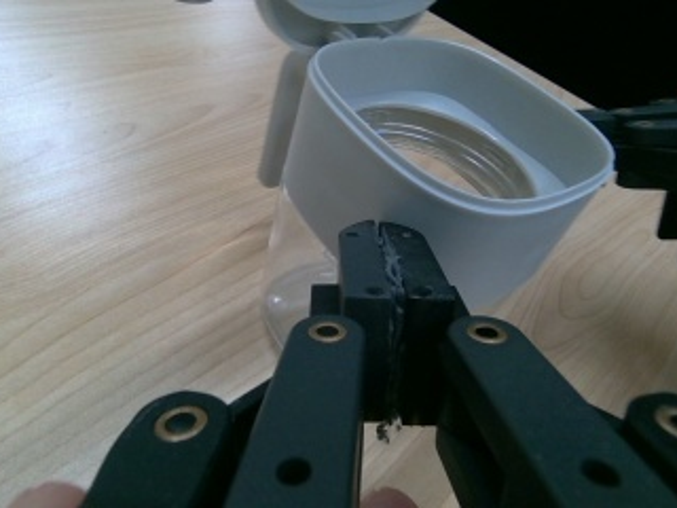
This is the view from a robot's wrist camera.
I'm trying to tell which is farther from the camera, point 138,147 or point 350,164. Point 138,147.
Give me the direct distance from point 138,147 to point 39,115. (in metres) About 0.054 metres.
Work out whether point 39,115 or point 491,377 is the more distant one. Point 39,115.
